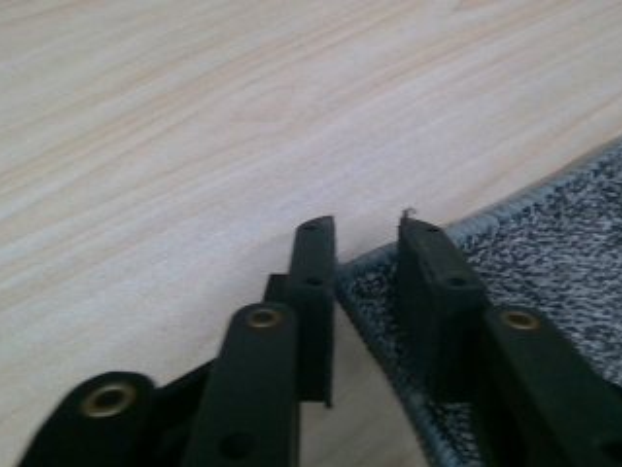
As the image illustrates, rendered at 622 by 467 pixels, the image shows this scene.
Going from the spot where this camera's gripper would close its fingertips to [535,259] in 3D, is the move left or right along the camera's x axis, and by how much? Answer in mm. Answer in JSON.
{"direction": "right", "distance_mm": 38}

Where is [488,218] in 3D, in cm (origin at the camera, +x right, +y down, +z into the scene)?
(4.9, -0.4, 11.5)

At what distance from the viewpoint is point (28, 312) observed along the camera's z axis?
0.376ft

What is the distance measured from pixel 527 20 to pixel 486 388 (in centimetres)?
13.3

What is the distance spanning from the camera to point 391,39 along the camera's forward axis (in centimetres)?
14.1

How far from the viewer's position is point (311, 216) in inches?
4.76

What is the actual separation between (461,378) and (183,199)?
0.088 m

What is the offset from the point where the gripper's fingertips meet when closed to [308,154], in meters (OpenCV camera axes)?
(-0.016, -0.031, 0.015)

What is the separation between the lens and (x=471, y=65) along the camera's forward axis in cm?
13.7

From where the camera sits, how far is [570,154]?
12.5 cm

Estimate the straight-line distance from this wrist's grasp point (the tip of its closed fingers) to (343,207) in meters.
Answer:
0.018

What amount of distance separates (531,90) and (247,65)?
0.093 metres

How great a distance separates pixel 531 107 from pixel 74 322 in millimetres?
148

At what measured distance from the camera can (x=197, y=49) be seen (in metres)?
0.142

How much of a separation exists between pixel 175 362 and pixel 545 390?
0.086 metres

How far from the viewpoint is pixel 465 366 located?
7.4cm

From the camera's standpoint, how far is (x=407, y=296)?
0.086 m

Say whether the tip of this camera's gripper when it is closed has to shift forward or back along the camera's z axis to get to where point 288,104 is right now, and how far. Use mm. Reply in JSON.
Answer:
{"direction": "forward", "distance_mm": 21}

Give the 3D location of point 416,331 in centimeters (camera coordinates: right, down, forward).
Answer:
(2.1, 1.9, 8.1)

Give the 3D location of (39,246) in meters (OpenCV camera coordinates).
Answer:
(-0.076, 0.004, 0.121)

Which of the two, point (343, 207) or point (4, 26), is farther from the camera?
point (4, 26)

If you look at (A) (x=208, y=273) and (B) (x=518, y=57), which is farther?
(B) (x=518, y=57)

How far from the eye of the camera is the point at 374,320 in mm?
93

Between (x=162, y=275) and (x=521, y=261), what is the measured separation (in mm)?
92
